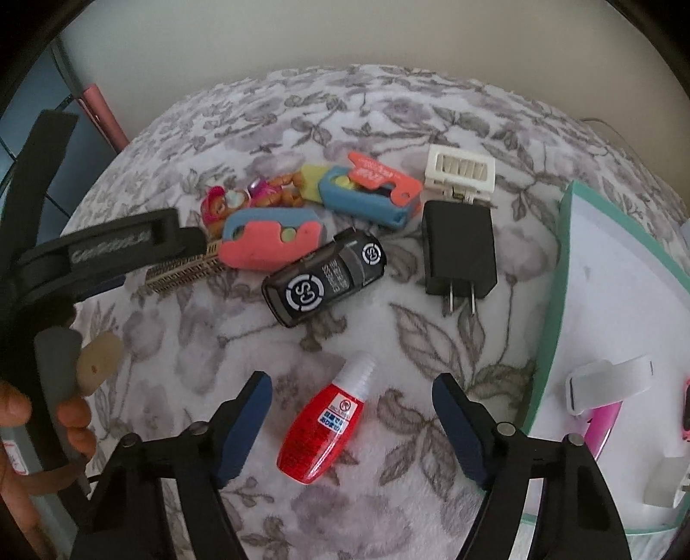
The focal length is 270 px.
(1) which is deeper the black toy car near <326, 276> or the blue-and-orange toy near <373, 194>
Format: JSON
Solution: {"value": "blue-and-orange toy"}
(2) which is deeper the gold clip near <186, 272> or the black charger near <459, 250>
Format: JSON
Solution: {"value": "gold clip"}
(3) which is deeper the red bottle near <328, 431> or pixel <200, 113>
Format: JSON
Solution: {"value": "pixel <200, 113>"}
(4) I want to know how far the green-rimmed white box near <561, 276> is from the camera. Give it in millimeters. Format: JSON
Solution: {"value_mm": 123}
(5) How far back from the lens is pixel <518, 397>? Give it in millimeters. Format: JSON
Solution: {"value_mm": 121}
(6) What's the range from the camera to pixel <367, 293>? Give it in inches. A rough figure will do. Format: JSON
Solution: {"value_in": 6}
